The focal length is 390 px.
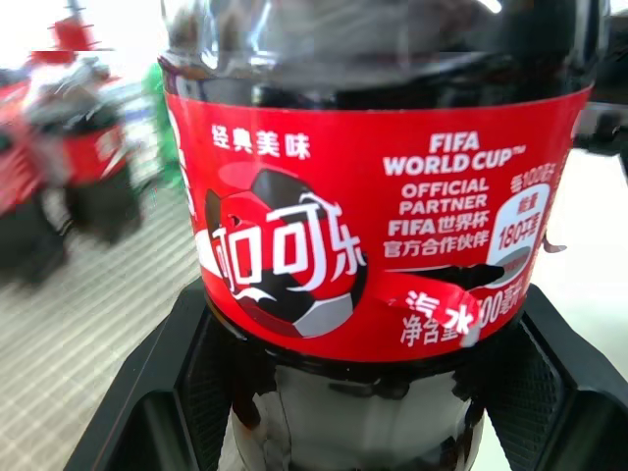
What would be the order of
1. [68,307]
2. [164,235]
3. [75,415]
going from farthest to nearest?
[164,235], [68,307], [75,415]

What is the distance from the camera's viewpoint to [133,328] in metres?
0.26

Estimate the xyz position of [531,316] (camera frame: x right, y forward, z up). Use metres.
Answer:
(0.039, 0.068, -0.014)

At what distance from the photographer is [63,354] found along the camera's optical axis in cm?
24.6

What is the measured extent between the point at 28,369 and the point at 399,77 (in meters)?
0.28

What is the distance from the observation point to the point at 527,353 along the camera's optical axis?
0.215 ft

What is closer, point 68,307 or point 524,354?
point 524,354

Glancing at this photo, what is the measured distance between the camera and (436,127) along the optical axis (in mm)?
52

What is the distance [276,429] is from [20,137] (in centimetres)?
28.1

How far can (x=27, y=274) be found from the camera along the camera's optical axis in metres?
0.29

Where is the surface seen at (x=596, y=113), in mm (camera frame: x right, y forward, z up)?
(94, 128, 41)

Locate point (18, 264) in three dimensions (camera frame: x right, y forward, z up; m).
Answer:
(-0.220, 0.284, -0.021)

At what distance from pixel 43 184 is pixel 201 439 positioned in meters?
0.28

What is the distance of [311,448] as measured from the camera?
6.9 centimetres

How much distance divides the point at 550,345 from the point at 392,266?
0.03 metres

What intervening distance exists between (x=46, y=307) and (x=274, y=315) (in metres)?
0.29

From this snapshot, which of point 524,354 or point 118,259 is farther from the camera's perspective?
point 118,259

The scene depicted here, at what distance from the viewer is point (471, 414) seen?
70 mm

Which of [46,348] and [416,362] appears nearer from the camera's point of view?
[416,362]

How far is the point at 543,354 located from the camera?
0.207 ft

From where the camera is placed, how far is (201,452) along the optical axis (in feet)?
0.21

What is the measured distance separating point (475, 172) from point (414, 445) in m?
0.05

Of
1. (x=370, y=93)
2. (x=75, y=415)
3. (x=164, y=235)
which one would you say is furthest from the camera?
(x=164, y=235)
